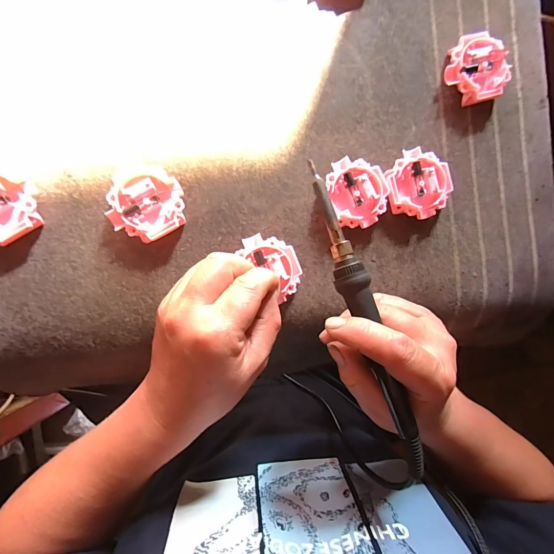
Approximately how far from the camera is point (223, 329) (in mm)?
195

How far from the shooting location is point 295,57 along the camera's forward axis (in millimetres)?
285

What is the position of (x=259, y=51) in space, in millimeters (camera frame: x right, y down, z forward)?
(-14, -181, 286)

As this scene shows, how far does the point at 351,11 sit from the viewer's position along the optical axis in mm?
293

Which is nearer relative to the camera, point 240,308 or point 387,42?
point 240,308

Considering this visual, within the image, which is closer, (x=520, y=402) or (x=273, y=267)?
(x=273, y=267)

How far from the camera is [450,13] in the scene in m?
0.30

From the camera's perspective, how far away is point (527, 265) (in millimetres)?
295

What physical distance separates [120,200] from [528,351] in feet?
3.89

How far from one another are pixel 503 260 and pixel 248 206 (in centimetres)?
22.7

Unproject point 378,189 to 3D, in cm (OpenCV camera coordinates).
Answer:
(8.1, -6.8, 27.1)

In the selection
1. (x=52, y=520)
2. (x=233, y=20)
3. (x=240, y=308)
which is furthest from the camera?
(x=233, y=20)

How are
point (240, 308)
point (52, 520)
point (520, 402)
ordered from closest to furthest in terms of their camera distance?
1. point (240, 308)
2. point (52, 520)
3. point (520, 402)

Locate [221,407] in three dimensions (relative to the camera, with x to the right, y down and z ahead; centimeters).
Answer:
(-3.9, 9.1, 22.5)

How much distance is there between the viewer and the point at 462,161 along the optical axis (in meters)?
0.29

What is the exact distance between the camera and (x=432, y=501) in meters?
0.25

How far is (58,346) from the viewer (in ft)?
0.84

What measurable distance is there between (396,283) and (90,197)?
0.25 m

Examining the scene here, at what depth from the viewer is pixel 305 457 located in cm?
31.5

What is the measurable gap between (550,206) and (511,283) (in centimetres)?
7.8

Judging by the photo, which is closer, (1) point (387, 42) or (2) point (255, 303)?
(2) point (255, 303)

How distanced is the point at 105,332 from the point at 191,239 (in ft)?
0.32

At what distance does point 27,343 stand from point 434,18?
423 millimetres
